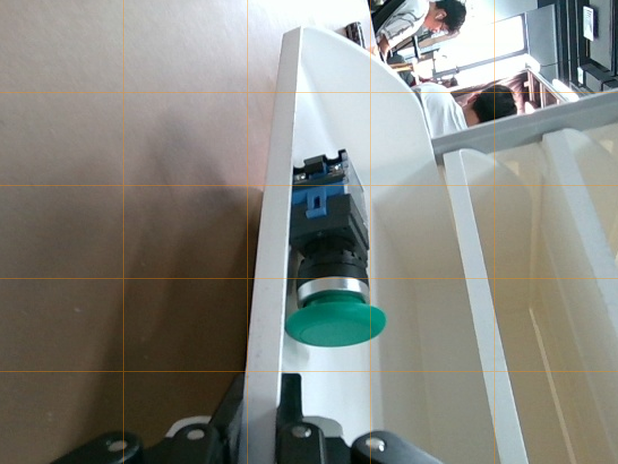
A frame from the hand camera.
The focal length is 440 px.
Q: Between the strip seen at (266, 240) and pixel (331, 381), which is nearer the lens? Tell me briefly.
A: The strip seen at (266, 240), it seems.
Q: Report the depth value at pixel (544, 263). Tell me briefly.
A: Estimated at 15.6 inches.
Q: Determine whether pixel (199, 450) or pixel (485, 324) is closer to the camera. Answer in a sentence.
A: Pixel (199, 450) is closer.
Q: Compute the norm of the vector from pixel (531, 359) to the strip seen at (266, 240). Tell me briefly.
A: Looks like 19.1 inches.
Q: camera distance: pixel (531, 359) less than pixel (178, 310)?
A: Nope
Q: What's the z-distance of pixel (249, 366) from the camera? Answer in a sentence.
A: That's 5.4 inches.
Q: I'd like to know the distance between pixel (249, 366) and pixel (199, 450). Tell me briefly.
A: Roughly 1.4 inches.
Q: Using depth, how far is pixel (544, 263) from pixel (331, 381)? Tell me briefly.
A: About 10.8 inches.
